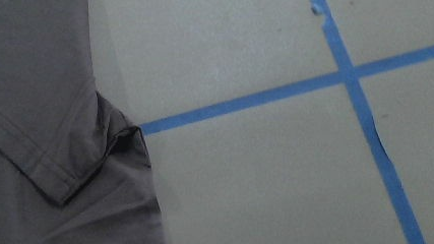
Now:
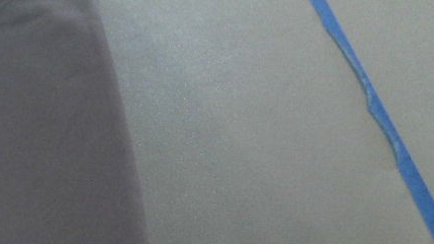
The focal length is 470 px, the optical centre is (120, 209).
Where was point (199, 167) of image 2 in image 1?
out of view
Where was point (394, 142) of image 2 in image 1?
out of view
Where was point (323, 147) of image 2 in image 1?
out of view
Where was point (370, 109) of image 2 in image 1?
out of view
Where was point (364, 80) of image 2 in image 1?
out of view
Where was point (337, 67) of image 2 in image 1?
out of view
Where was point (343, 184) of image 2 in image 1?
out of view
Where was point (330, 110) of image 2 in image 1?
out of view
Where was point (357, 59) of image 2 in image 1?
out of view
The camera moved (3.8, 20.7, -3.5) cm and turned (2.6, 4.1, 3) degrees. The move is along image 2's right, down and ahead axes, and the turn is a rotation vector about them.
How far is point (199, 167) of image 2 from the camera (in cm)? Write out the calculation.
In image 1: out of view, so can't triangulate
Estimated depth ≈ 29.9 cm
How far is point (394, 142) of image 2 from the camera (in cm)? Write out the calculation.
In image 1: out of view, so can't triangulate
Estimated depth ≈ 28.5 cm
